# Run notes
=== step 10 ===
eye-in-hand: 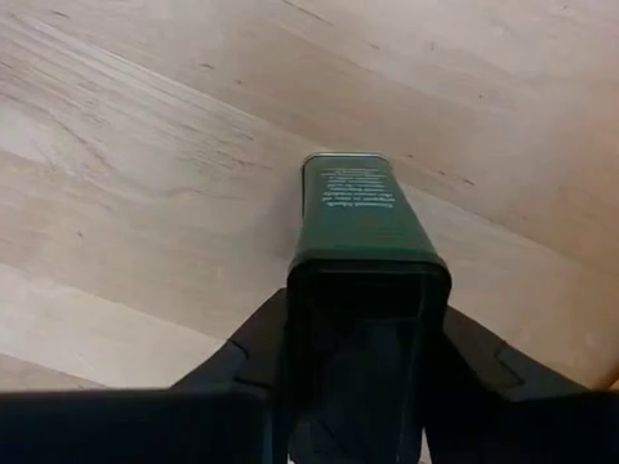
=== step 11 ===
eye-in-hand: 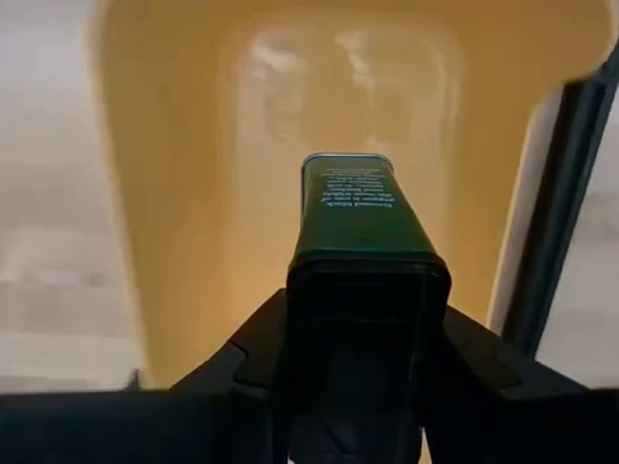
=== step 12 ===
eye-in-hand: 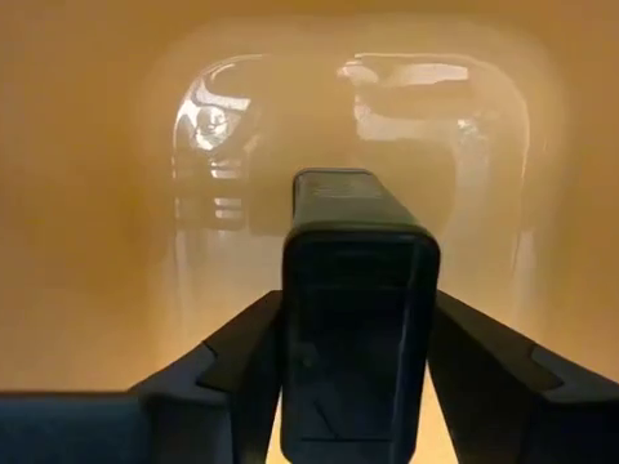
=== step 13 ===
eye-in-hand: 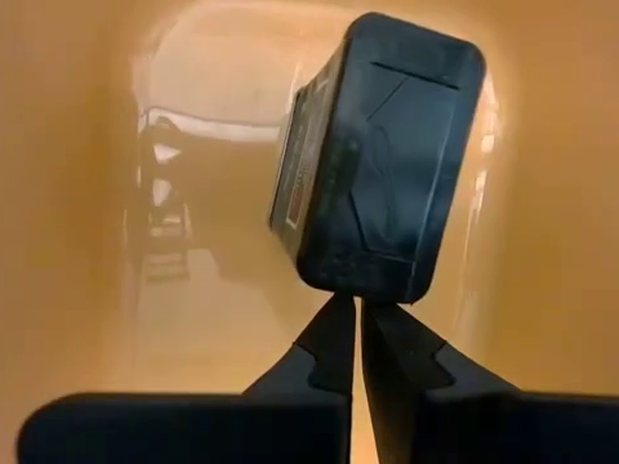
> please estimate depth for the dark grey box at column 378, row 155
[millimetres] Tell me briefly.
Estimated at 71 millimeters.
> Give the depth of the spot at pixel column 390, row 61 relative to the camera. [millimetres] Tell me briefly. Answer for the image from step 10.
130 millimeters.
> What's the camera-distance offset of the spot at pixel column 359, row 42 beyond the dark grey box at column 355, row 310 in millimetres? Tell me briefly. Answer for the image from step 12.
by 54 millimeters
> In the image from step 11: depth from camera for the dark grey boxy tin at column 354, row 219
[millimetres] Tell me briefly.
The depth is 91 millimeters.
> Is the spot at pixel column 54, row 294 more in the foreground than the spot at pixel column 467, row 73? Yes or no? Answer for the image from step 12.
No.
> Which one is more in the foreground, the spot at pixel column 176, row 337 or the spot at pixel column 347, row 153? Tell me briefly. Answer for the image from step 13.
The nearer one is the spot at pixel column 347, row 153.
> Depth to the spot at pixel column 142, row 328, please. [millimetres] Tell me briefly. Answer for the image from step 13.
About 161 millimeters from the camera.
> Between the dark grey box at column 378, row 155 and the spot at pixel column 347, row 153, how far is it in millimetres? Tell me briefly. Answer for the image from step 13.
About 5 millimeters.
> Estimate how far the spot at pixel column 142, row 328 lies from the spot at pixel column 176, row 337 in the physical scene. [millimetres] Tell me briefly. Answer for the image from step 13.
It comes to 13 millimeters.
